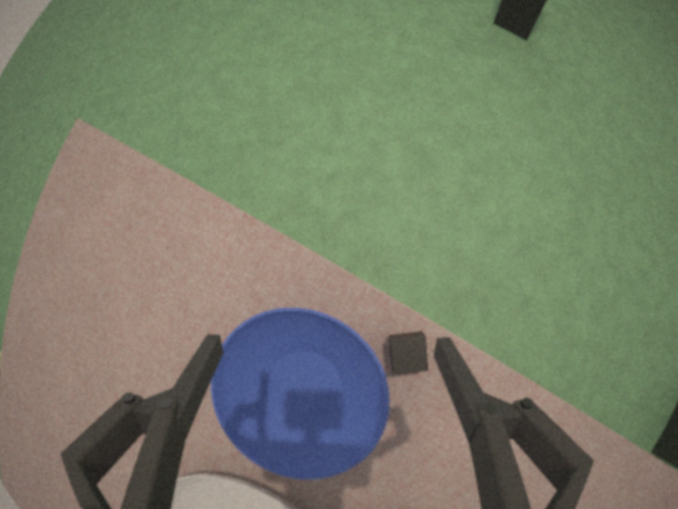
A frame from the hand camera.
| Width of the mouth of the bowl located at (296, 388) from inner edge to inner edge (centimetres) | 15 |
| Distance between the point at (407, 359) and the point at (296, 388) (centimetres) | 11 |
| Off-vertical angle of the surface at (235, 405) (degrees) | 43 |
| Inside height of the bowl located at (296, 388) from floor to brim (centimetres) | 4 |
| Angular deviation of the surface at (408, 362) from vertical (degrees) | 90 |
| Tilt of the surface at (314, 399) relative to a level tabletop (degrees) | 0 |
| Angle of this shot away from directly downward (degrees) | 10 |
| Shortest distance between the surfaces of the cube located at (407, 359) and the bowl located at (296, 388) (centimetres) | 1 |
